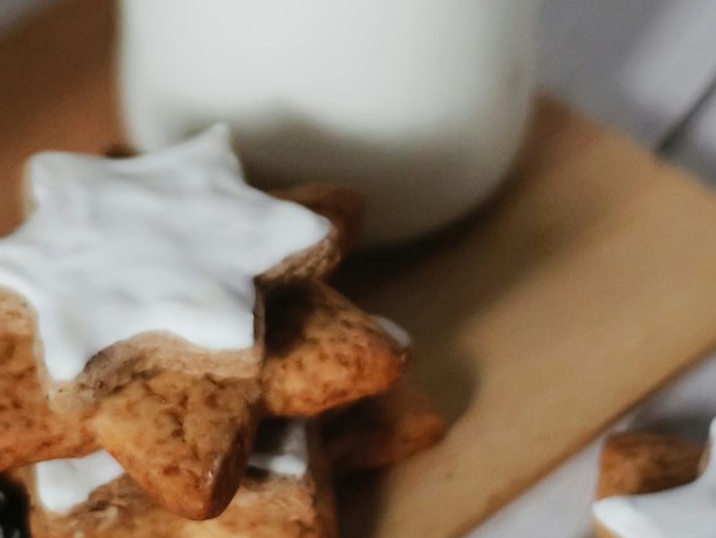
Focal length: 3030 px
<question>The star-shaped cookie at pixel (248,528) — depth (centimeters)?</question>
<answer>It's roughly 46.2 cm from the lens.</answer>
